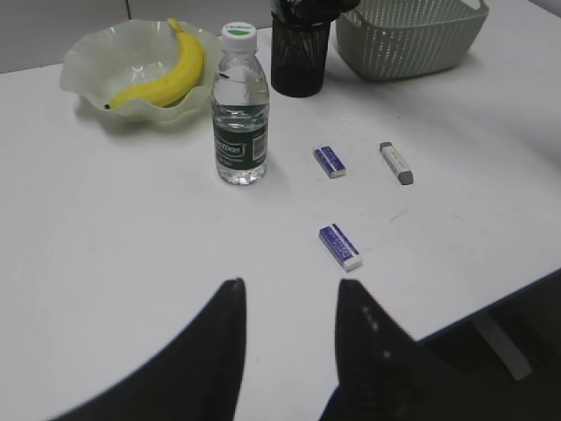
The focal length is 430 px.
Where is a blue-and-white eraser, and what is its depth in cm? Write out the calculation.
Pixel: (347, 256)
Edge pixels: (325, 227), (355, 266)
Size in pixels = √((355 − 325)² + (266 − 227)²) = 49 px
Physical size ≈ 5.0 cm
Depth = focal length × physical size ÷ size in pixels = 430 × 5.0 ÷ 49 = 43.9 cm
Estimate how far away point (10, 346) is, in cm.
35.0
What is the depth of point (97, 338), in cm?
35.9
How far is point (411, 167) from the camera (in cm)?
52.3
